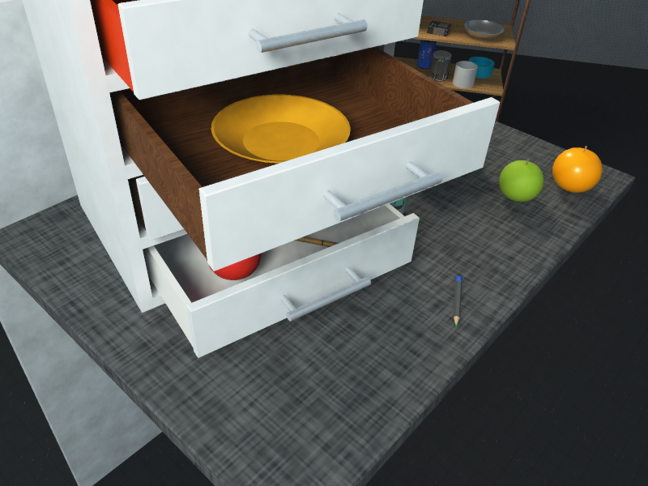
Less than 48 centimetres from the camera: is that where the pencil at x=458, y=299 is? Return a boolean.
False

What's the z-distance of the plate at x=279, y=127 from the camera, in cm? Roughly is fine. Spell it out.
Sixty-six centimetres.

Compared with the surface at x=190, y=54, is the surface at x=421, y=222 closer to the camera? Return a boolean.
False

